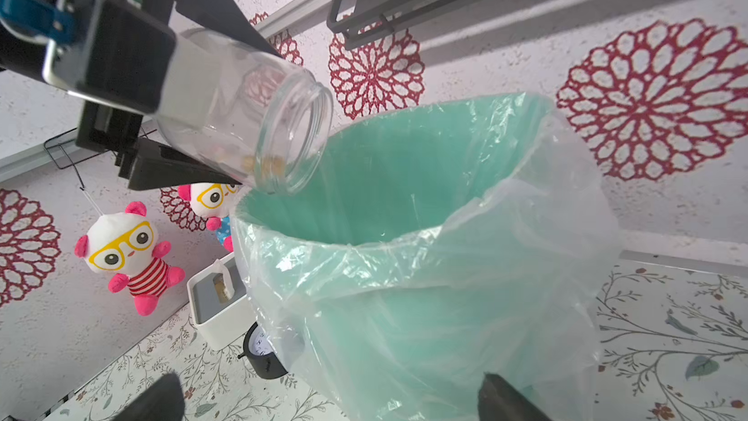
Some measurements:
Q: how far are the fingertips from the teal bin at pixel (418, 312)? Tell me briefly.
Close to 0.061 m.
